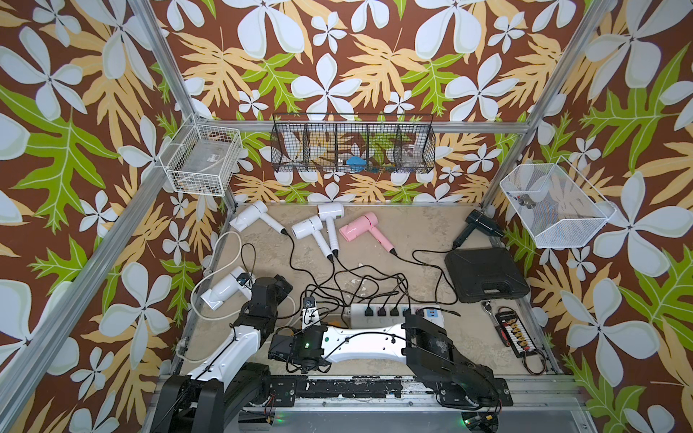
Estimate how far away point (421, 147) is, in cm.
99.7
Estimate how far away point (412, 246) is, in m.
1.090
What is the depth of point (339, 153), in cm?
102.1
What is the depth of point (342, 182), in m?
1.172
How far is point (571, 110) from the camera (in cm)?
79.8
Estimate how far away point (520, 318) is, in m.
0.883
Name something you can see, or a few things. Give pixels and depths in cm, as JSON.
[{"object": "black dryer power cable", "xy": [452, 249], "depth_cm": 107.2}, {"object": "black wire basket", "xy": [378, 143], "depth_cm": 99.9}, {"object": "blue object in basket", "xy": [357, 164], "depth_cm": 95.7}, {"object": "black hair dryer", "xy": [475, 218], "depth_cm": 111.2}, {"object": "white mesh basket", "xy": [560, 208], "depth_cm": 82.9}, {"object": "metal clip in basket", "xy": [526, 200], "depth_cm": 87.0}]
